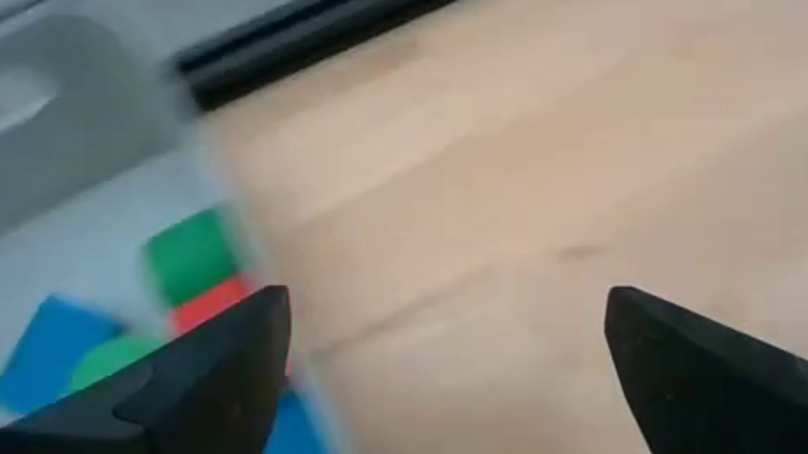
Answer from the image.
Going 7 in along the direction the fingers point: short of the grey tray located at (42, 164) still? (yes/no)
no
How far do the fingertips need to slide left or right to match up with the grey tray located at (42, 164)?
14.3 cm left
